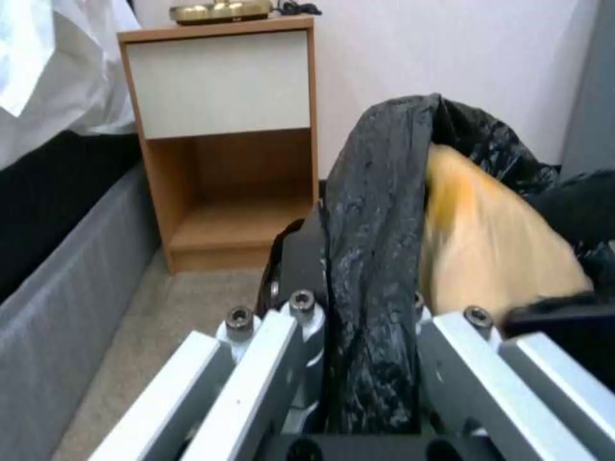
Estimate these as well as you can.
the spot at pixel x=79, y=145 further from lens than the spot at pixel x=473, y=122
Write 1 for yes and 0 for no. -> 1
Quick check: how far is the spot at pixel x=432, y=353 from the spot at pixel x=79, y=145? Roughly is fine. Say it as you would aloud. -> Thirty inches.
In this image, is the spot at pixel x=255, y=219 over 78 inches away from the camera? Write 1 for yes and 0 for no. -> 0
